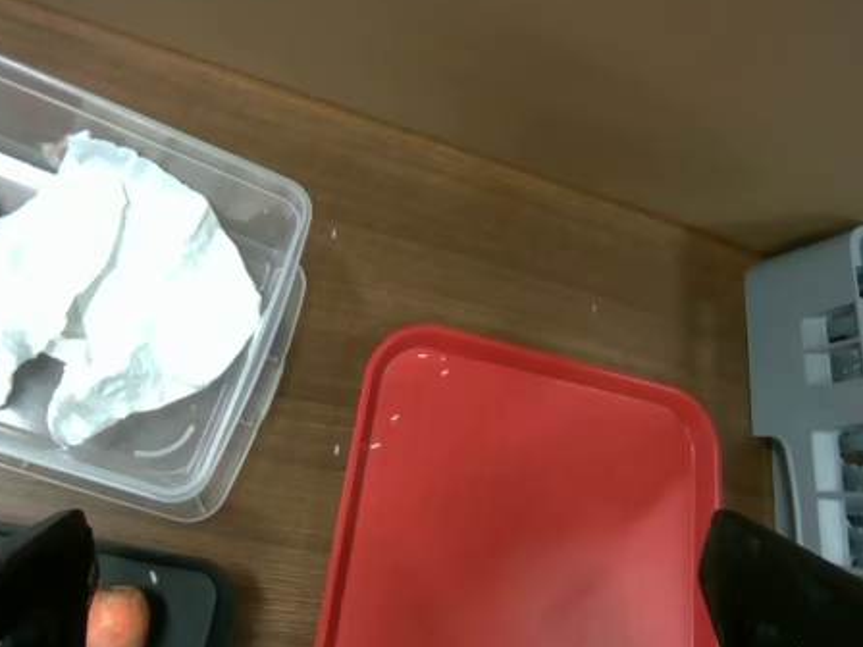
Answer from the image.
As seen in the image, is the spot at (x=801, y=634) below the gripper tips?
Yes.

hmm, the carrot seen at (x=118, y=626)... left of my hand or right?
Left.

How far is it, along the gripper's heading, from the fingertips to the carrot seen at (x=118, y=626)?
152 millimetres.

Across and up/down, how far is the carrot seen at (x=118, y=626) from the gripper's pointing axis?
Left 150 millimetres and down 217 millimetres.

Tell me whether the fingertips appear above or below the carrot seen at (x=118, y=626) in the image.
Above.

